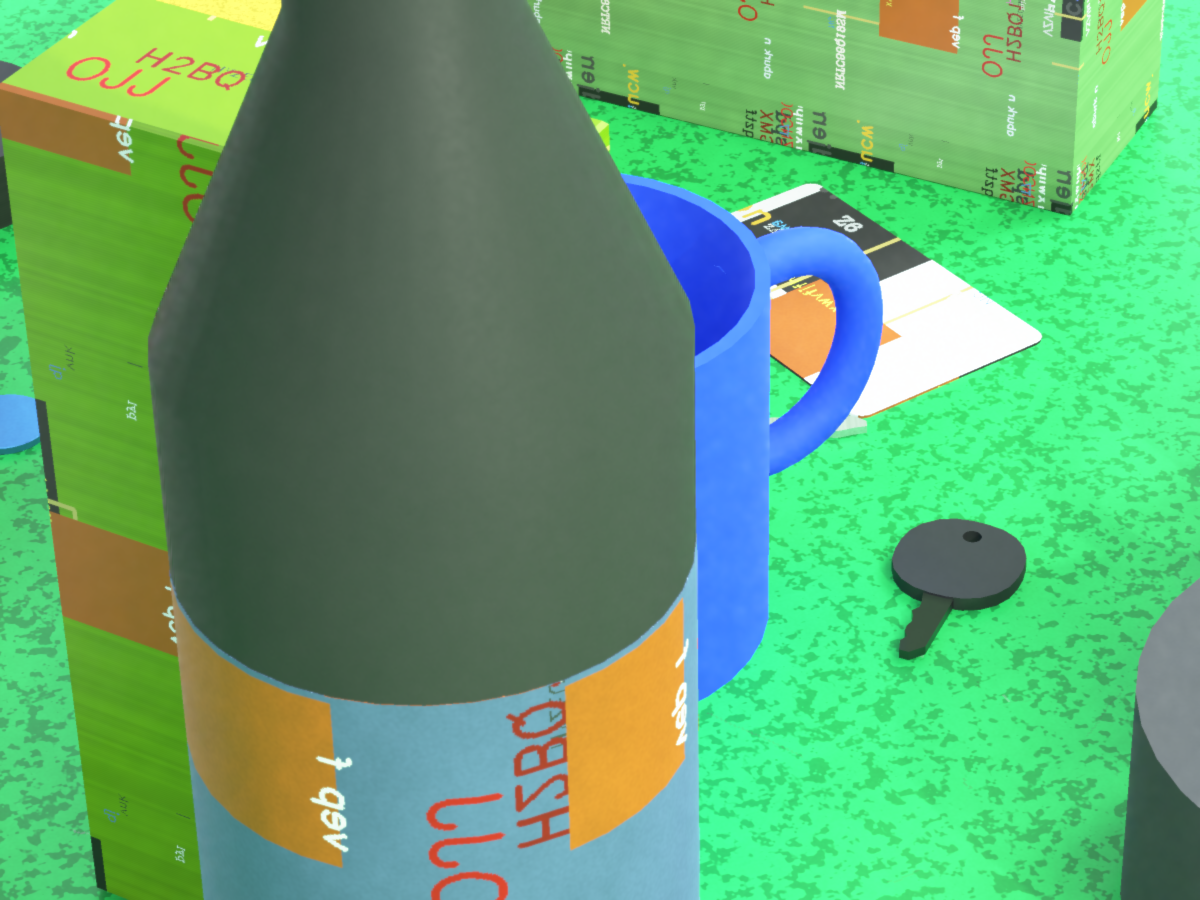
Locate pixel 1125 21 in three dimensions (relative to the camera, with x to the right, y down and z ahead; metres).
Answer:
(0.124, -0.102, 0.906)

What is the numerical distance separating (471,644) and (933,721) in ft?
0.830

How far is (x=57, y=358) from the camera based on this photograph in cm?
64.5

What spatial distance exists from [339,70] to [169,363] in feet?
0.171

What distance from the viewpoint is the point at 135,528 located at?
0.657 m

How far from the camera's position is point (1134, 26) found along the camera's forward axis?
91.3cm

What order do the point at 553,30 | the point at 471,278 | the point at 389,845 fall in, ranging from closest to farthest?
the point at 471,278 < the point at 389,845 < the point at 553,30

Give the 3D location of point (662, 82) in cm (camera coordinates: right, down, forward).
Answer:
(1.5, -9.1, 94.3)

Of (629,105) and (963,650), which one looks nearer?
(963,650)

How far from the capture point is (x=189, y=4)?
92.3 centimetres

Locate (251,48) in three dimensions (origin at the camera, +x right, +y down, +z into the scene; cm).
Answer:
(-5.7, -6.6, 62.5)

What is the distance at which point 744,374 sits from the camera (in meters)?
0.728

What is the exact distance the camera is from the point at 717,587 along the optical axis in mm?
748

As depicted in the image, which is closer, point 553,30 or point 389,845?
point 389,845

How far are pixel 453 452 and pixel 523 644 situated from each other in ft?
0.109

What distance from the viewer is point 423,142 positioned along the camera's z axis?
491mm

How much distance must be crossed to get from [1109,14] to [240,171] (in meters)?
0.428

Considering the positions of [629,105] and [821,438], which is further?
[629,105]

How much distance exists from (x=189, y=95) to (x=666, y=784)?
14.3 cm

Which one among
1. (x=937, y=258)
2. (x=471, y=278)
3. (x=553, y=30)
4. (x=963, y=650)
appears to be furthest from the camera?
(x=553, y=30)

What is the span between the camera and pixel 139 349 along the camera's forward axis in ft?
2.076

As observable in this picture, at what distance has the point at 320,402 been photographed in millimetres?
500

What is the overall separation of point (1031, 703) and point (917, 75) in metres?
0.204
